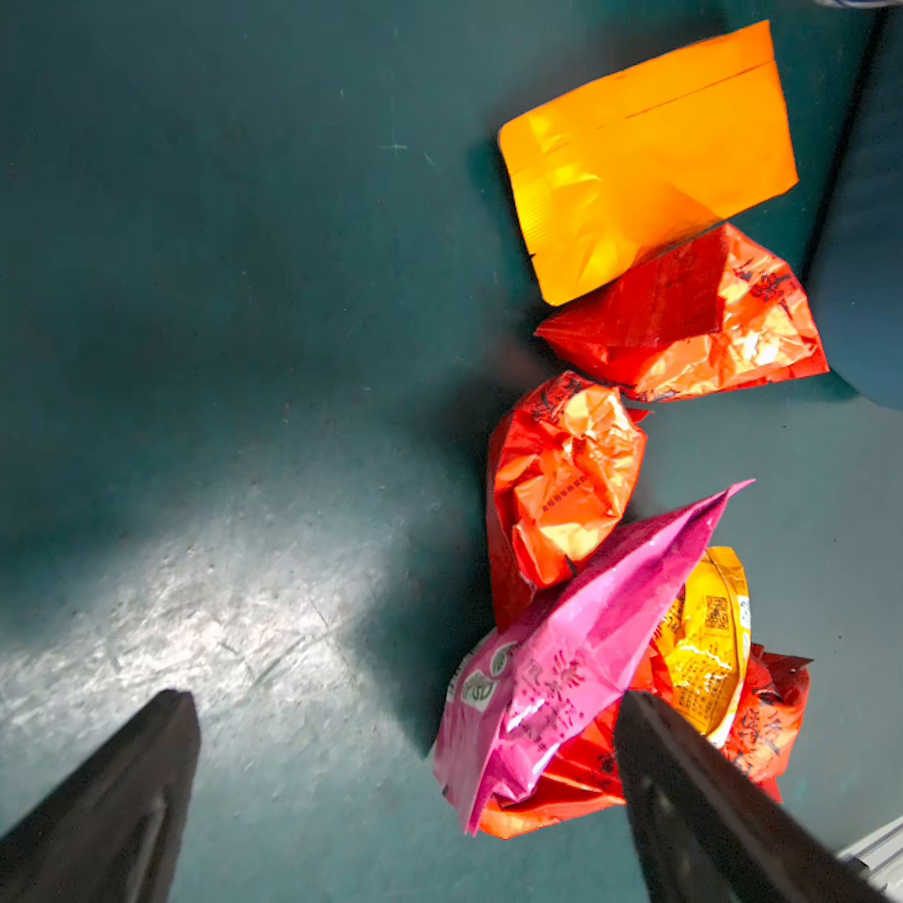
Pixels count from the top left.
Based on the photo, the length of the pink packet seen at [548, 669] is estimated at 12.0 cm.
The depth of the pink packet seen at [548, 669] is 14.7 cm.
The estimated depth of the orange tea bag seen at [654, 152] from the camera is 16.4 cm.
